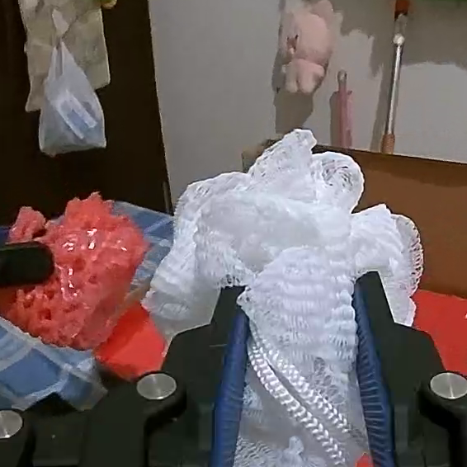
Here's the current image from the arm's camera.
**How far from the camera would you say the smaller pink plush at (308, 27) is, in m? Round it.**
1.3 metres.

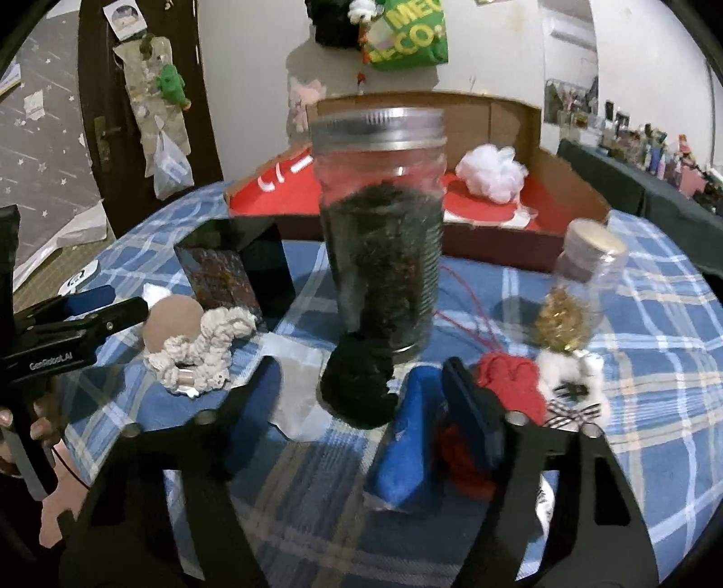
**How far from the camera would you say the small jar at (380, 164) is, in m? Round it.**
0.1 metres.

